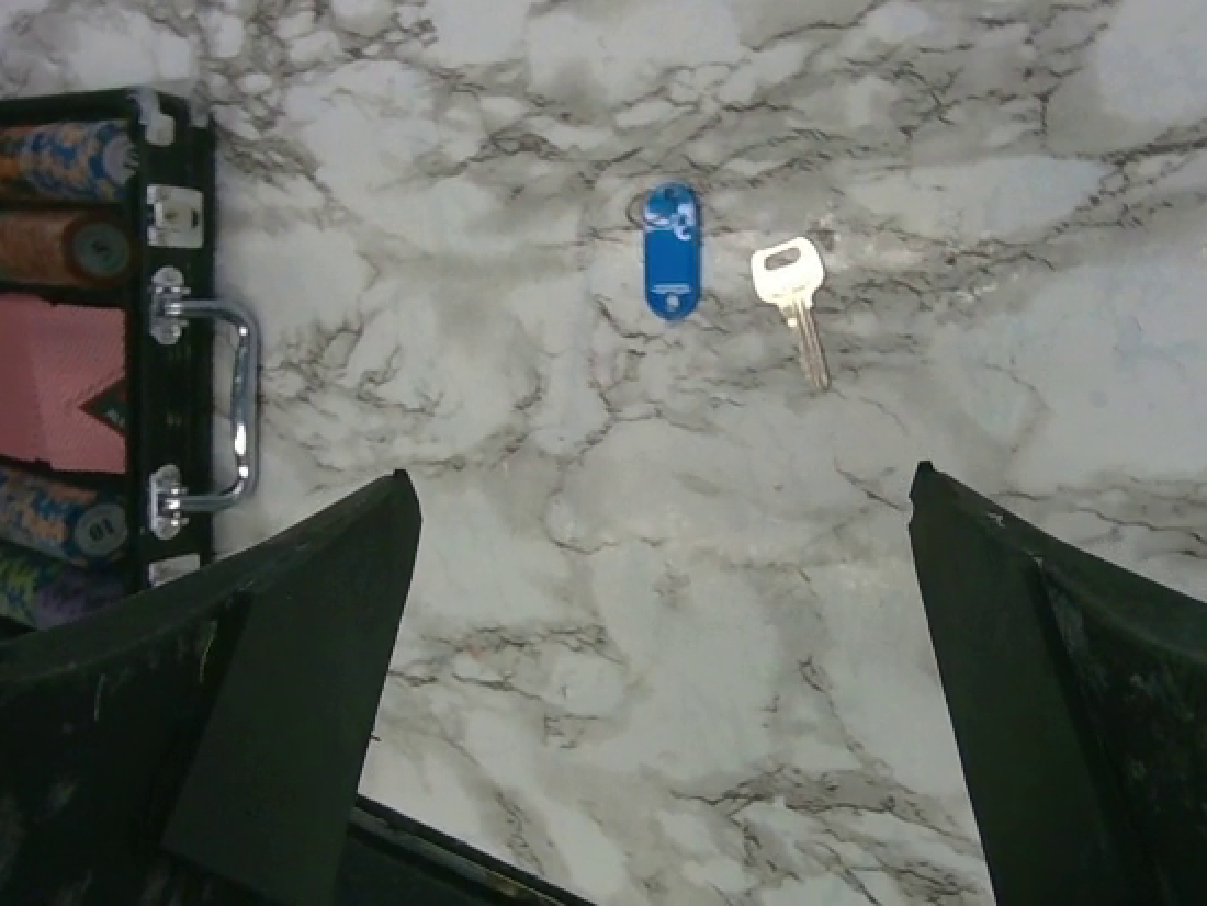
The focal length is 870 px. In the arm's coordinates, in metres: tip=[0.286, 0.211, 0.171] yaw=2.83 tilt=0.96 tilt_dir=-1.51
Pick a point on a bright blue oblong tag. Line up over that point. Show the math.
Bright blue oblong tag: pixel (674, 205)
Where the gripper would land: (894, 441)
Offset right in the picture ≈ -0.077 m
Offset up in the picture ≈ 0.086 m
Picture right, in the arm's axes = (cos(yaw), sin(yaw)) = (cos(2.83), sin(2.83)) = (-0.952, 0.307)
Picture up, in the arm's axes = (-sin(yaw), cos(yaw)) = (-0.307, -0.952)
Move = offset right × picture right + offset up × picture up = -0.077 × (-0.952, 0.307) + 0.086 × (-0.307, -0.952) = (0.047, -0.106) m
Goal = tip + move = (0.286, 0.211) + (0.047, -0.106) = (0.333, 0.105) m
Length of the move = √(0.047² + (-0.106)²) = 0.116 m
Already lined up (within 0.02 m)? 0.116 ≥ 0.02, so no
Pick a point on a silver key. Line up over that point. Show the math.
Silver key: pixel (791, 281)
Where the gripper would land: (894, 441)
Offset right in the picture ≈ -0.035 m
Offset up in the picture ≈ 0.055 m
Picture right, in the arm's axes = (cos(yaw), sin(yaw)) = (cos(2.83), sin(2.83)) = (-0.952, 0.307)
Picture up, in the arm's axes = (-sin(yaw), cos(yaw)) = (-0.307, -0.952)
Move = offset right × picture right + offset up × picture up = -0.035 × (-0.952, 0.307) + 0.055 × (-0.307, -0.952) = (0.016, -0.063) m
Goal = tip + move = (0.286, 0.211) + (0.016, -0.063) = (0.302, 0.148) m
Length of the move = √(0.016² + (-0.063)²) = 0.065 m
Already lined up (within 0.02 m)? 0.065 ≥ 0.02, so no
